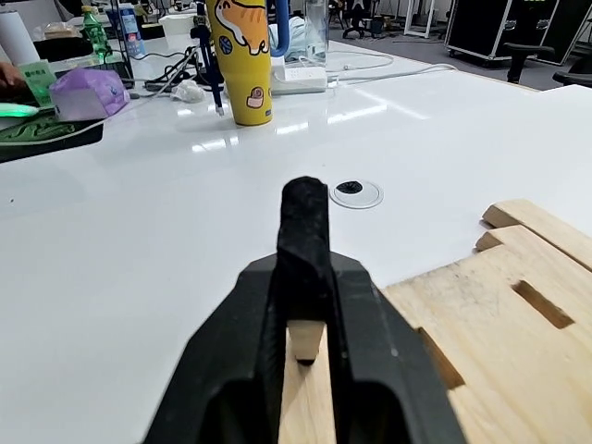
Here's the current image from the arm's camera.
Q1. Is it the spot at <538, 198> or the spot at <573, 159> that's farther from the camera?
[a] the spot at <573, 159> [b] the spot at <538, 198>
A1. a

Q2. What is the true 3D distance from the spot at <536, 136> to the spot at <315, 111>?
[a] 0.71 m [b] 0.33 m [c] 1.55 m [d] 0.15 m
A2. b

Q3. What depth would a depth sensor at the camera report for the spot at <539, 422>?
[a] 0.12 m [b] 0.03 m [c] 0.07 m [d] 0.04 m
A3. a

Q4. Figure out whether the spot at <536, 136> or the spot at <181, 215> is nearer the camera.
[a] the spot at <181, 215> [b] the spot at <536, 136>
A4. a

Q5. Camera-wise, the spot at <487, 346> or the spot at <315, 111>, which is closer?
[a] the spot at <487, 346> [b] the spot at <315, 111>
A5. a

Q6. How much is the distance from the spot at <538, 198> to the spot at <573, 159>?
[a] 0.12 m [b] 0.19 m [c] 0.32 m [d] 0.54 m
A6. a

